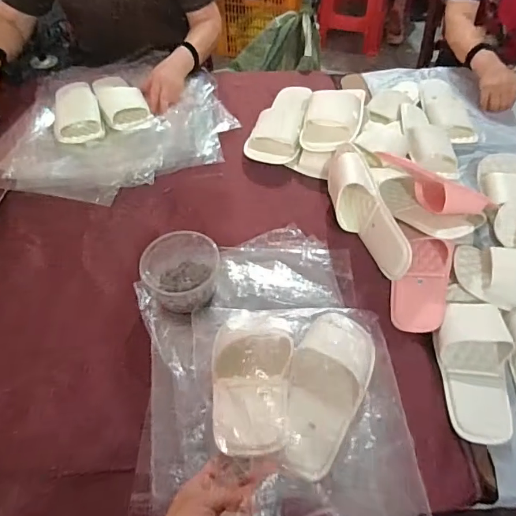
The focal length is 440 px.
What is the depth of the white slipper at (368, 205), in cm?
77.1
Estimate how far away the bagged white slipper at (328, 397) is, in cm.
58.6
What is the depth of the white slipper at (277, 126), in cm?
97.0
